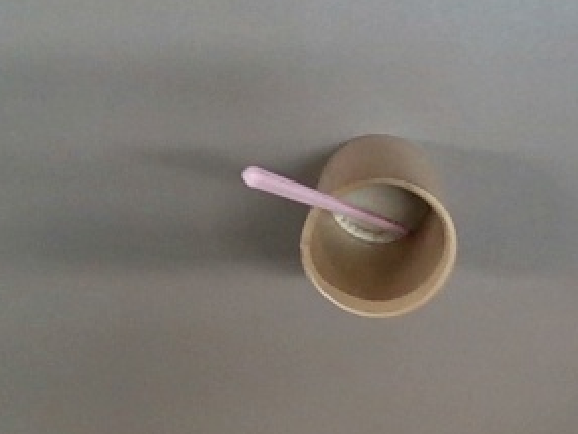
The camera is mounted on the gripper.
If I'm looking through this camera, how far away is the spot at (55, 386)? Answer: 0.601 m
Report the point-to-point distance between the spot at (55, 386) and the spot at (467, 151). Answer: 0.348 m
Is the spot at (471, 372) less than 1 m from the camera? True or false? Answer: true
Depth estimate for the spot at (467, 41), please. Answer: 0.497 m
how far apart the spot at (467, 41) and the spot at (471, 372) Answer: 0.235 m
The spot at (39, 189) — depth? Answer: 0.558 m
